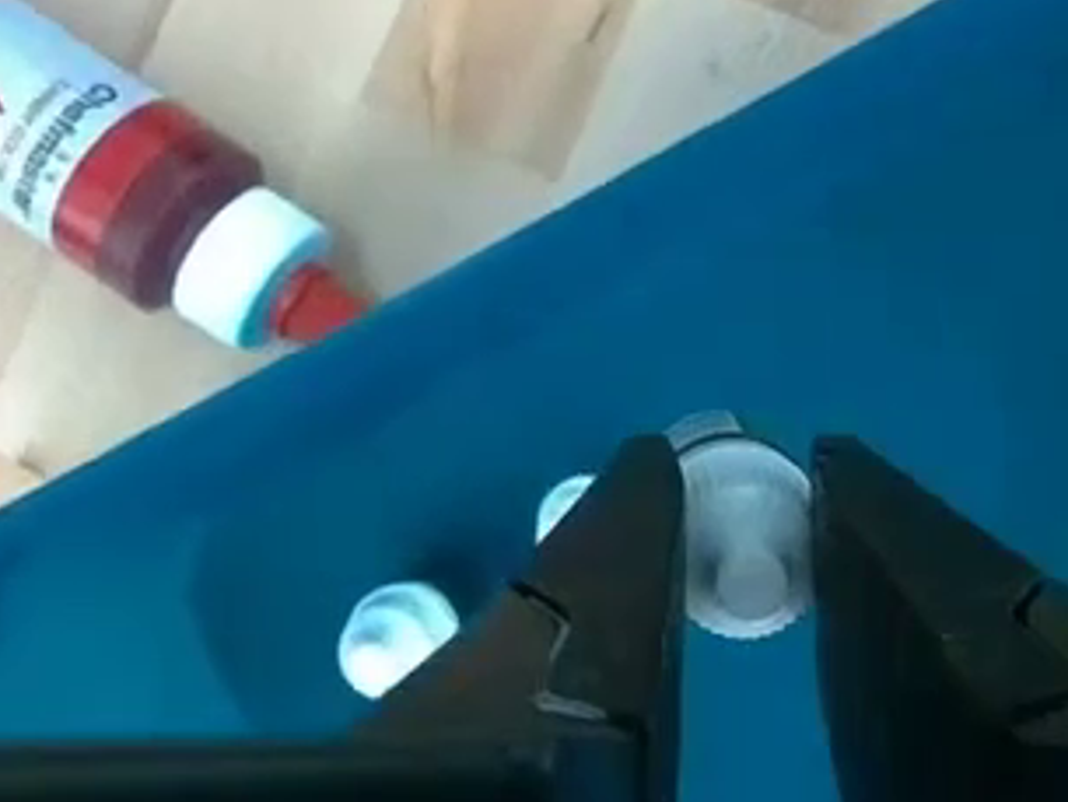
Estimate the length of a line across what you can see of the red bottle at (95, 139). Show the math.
Real size ~ 3.2 cm
Endpoints: (32, 232), (137, 78)
Size in pixels = sqrt((137 - 32)**2 + (232 - 78)**2) = 186 px
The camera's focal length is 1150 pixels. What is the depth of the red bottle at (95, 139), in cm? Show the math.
Depth = focal length * real size / size in pixels = 1150 * 3.2 / 186 = 19.8 cm
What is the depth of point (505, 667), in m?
0.06
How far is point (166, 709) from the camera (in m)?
0.21
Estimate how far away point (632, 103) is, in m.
0.23
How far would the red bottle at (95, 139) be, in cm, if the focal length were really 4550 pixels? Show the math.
Depth = focal length * real size / size in pixels = 4550 * 3.2 / 186 = 78.3 cm
